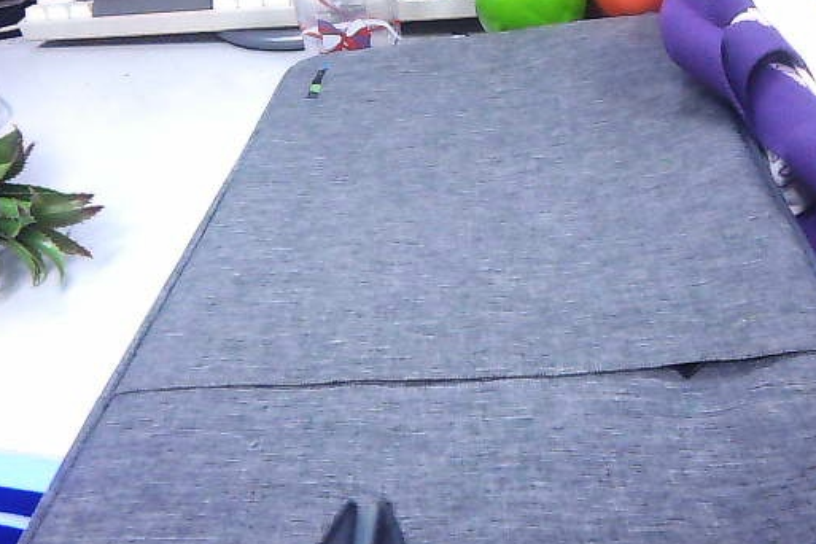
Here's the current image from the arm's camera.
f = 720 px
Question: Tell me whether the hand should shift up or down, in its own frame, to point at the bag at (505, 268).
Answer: down

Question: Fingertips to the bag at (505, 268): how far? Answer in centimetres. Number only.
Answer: 22.9

